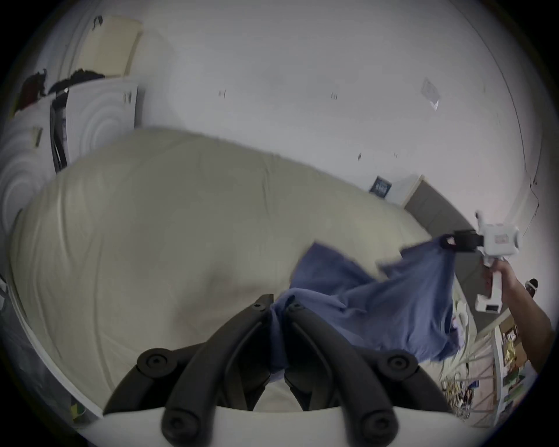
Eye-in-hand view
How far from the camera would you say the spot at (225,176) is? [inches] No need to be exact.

22

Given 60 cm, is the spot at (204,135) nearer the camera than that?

Nope

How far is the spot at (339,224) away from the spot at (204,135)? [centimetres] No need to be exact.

97

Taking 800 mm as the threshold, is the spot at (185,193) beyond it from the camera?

Nope

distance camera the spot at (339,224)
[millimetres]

555

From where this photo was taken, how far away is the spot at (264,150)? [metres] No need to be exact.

0.99

